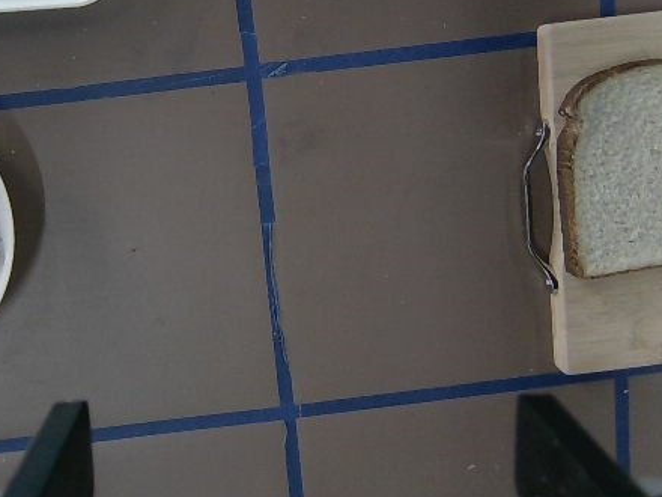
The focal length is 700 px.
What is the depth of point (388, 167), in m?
0.468
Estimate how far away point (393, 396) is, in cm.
49.0
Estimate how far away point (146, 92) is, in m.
0.457
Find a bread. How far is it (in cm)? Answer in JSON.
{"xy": [640, 139], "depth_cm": 44.5}
